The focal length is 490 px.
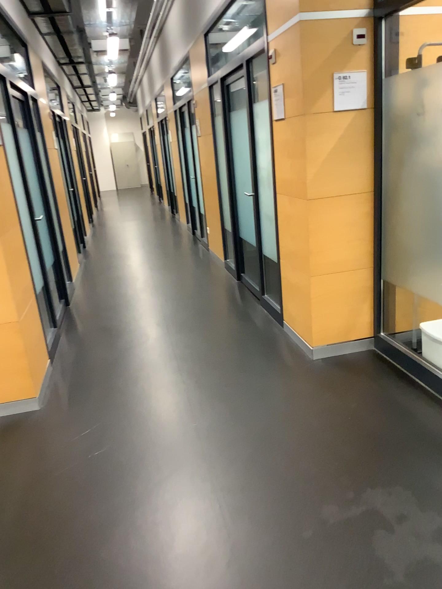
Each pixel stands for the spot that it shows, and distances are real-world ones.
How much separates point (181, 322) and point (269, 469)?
2.11m

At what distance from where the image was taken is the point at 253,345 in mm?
3658

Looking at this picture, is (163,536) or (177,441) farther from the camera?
(177,441)

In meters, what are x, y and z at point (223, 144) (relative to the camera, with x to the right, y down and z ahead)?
(0.03, -1.45, 4.95)

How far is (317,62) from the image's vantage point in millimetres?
2820

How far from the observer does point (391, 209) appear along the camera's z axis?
3.10 m

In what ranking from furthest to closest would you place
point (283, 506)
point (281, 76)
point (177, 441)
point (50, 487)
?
point (281, 76) → point (177, 441) → point (50, 487) → point (283, 506)

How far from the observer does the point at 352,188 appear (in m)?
3.06

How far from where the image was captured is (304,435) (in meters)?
2.50

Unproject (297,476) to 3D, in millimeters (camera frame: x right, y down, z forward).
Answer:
(346, 847, 2193)

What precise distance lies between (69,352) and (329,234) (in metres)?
2.17

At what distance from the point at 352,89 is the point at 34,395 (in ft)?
8.82

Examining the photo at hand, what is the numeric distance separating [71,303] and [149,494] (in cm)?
316

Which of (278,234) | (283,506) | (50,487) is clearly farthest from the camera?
(278,234)

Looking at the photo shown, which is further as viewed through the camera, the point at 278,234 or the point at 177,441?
the point at 278,234

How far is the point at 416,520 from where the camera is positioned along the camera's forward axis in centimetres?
189

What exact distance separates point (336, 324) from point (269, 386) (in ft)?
2.20

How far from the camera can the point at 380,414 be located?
2.62 meters

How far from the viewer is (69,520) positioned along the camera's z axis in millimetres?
2053

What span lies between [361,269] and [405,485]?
5.01 ft

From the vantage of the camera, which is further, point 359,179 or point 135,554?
point 359,179

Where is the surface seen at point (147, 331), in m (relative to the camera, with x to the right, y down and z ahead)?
(-0.61, 0.36, 4.07)

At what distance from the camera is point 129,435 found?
264 cm
